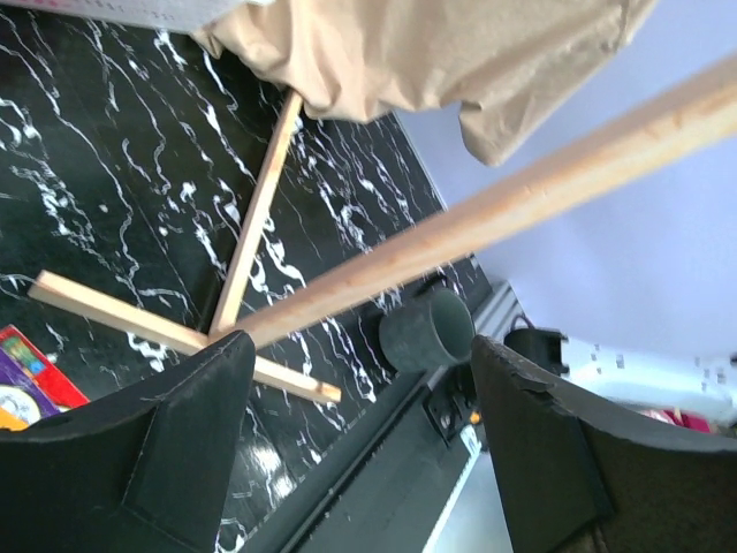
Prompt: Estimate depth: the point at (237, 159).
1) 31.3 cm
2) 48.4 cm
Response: 2)

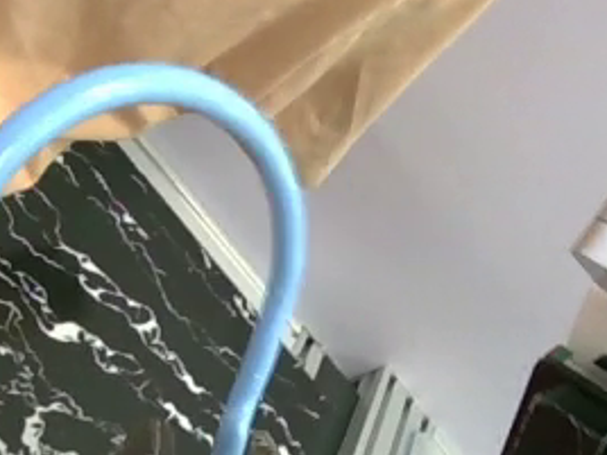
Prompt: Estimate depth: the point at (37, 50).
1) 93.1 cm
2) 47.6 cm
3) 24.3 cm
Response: 2)

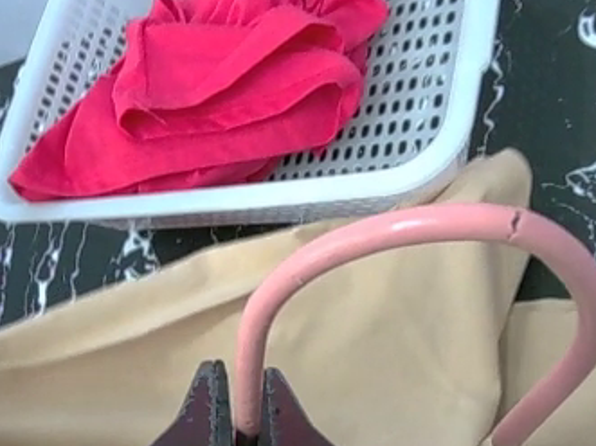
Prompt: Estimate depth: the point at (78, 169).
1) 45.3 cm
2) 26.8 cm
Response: 1)

